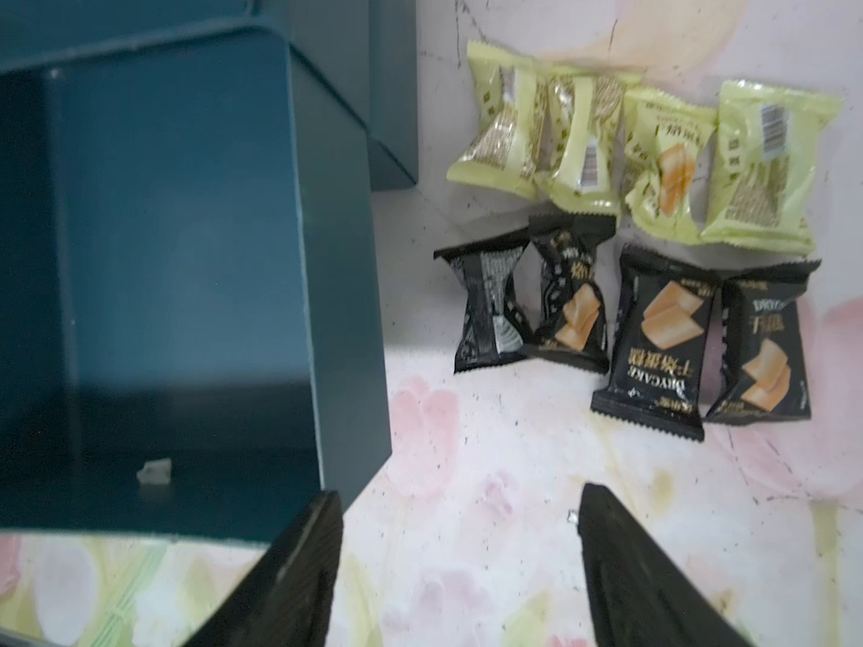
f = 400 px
Query: Which way is the green cookie packet near column 770, row 120 from the gripper, left or right?
Result: right
Query: How far must the arm move sideways so the gripper is aligned with the black foil cookie packet near column 495, row 327? Use centimeters. Round it.
Result: right: 2 centimetres
Query: Check the wrist cam and decide if the hand goes up or down to aim at the green cookie packet near column 770, row 120.
Result: up
